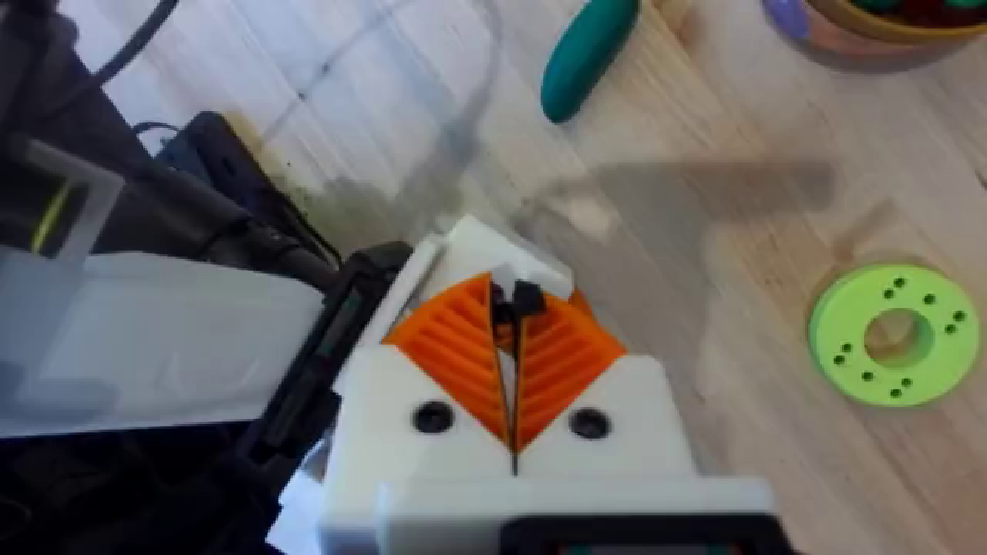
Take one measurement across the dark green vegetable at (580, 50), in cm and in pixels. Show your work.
Actual size: about 3.4 cm
Edges: (561, 37), (606, 69)
Size in the image = sqrt((606 - 561)^2 + (69 - 37)^2) = 55 px
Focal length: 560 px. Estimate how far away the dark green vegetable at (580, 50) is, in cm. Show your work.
Depth = focal length * actual size / size in the image = 560 * 3.4 / 55 = 34.6 cm
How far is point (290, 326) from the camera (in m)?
0.212
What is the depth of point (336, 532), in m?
0.110
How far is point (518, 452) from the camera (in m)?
0.128
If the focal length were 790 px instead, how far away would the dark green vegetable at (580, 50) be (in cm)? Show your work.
Depth = focal length * actual size / size in the image = 790 * 3.4 / 55 = 48.8 cm
